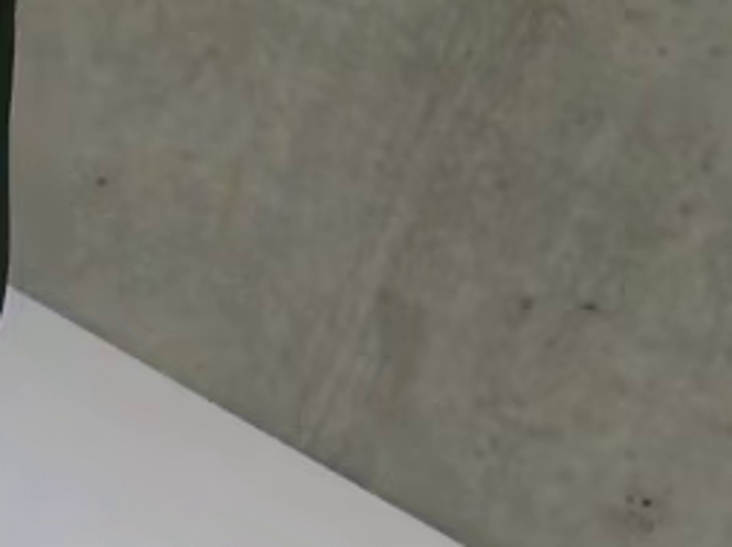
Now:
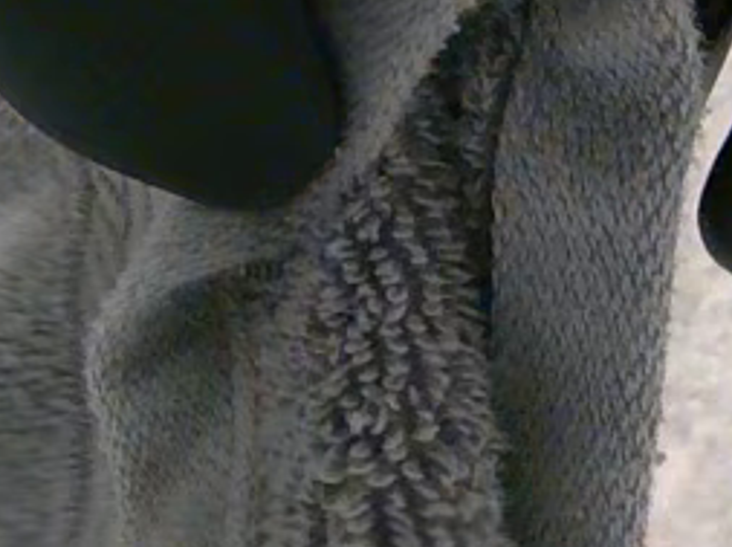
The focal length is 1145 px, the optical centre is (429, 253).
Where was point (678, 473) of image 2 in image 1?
out of view
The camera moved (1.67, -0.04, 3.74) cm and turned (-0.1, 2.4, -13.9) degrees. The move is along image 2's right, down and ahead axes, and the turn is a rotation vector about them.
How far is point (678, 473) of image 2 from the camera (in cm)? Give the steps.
In image 1: out of view, so can't triangulate
Estimated depth ~ 60.5 cm
